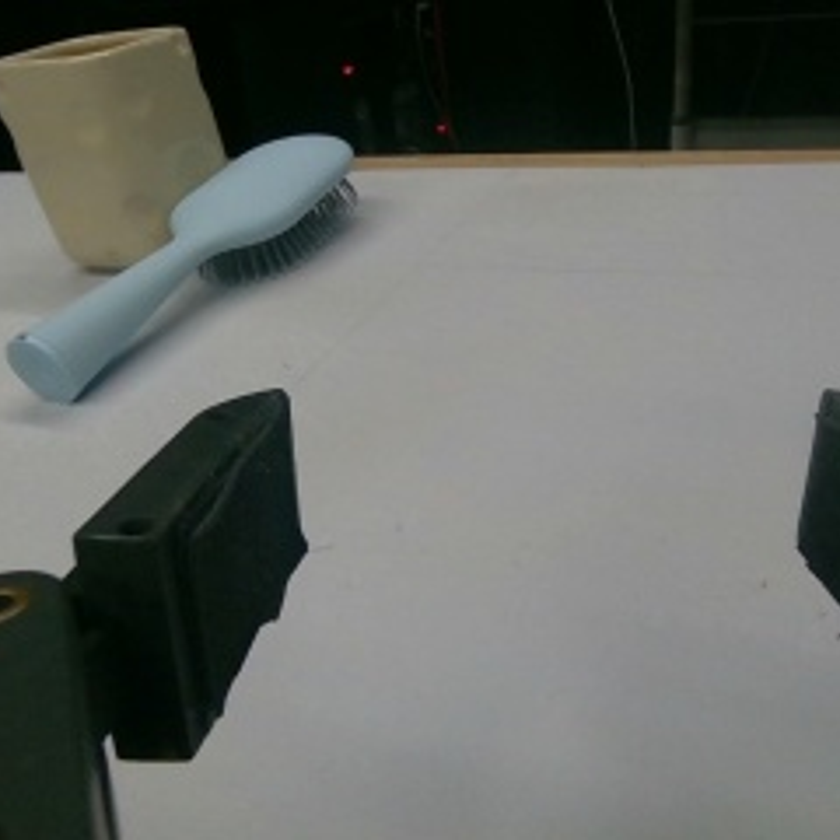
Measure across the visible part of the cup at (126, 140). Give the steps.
Real size ≈ 9.5 cm
Opposite edges: (29, 173), (212, 113)
Size in the image = √((212 − 29)² + (173 − 113)²) = 193 px
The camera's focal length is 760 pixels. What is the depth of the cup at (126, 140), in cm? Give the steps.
Depth = focal length × real size / size in the image = 760 × 9.5 / 193 = 37.4 cm
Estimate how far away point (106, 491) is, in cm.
24.5
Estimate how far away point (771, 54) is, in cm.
149.9
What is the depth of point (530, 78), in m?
1.67
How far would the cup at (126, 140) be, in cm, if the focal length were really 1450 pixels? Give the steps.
Depth = focal length × real size / size in the image = 1450 × 9.5 / 193 = 71.4 cm
